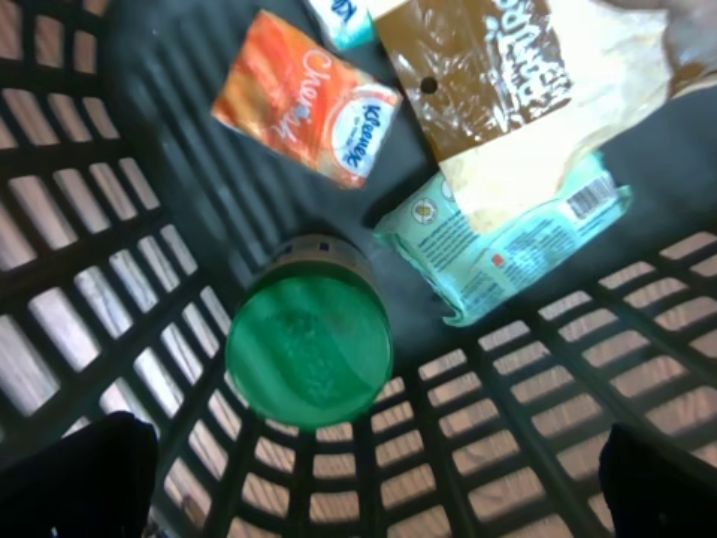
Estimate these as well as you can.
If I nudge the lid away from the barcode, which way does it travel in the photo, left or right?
left
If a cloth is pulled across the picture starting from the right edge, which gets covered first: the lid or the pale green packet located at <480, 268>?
the pale green packet
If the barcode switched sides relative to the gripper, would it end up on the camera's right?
no
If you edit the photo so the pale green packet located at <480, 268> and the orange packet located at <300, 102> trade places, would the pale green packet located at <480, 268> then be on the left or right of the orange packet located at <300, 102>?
left
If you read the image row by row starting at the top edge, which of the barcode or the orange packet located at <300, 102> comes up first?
the orange packet
